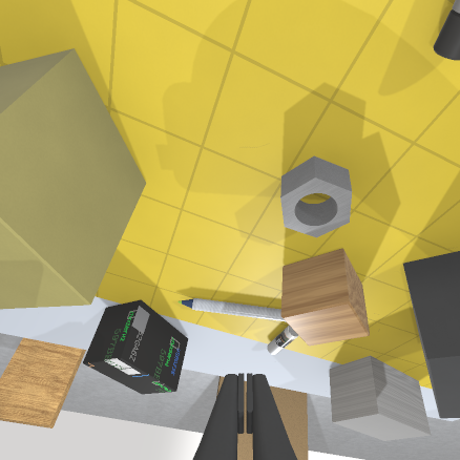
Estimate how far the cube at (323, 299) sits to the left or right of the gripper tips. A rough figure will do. 2 inches to the right.
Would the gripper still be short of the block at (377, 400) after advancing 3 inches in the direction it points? Yes.
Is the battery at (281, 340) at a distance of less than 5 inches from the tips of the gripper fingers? No.
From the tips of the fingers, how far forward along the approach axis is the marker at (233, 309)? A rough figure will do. About 6 inches.
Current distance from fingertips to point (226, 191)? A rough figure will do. About 5 inches.
